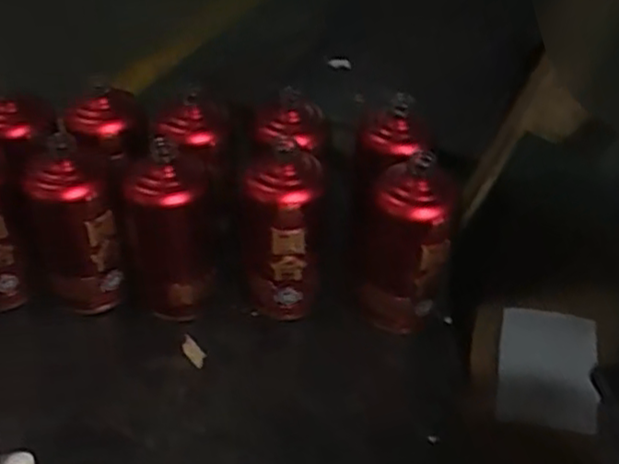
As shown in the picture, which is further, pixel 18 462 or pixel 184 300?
pixel 184 300

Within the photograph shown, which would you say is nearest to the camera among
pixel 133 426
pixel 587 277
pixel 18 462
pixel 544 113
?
pixel 18 462

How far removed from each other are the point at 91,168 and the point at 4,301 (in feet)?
0.537

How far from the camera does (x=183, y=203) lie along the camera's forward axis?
0.621m

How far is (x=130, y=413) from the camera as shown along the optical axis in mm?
617

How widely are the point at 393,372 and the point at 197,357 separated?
188 mm

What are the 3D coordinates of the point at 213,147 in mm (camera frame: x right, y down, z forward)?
(-95, -83, 680)

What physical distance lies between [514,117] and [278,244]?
1.576 feet

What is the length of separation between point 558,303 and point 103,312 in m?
0.821

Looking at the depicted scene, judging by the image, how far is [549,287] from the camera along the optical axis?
4.005 ft

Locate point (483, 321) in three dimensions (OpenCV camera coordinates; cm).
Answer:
(29.2, 15.1, 118.7)

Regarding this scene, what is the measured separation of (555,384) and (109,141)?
794 millimetres

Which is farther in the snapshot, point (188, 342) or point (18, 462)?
point (188, 342)

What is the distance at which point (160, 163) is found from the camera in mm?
622

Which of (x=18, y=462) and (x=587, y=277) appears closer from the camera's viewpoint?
(x=18, y=462)

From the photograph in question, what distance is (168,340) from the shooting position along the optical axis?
2.267ft

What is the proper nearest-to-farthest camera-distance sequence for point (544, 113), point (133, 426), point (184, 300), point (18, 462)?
point (18, 462) → point (133, 426) → point (184, 300) → point (544, 113)

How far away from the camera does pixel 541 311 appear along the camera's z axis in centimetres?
117.9

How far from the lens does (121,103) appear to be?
0.756m

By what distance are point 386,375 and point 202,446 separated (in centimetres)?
17.6

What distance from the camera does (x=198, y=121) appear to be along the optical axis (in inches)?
27.51

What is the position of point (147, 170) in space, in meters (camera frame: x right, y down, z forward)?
(-0.146, -0.055, 0.622)

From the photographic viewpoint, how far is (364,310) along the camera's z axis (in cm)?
65.2
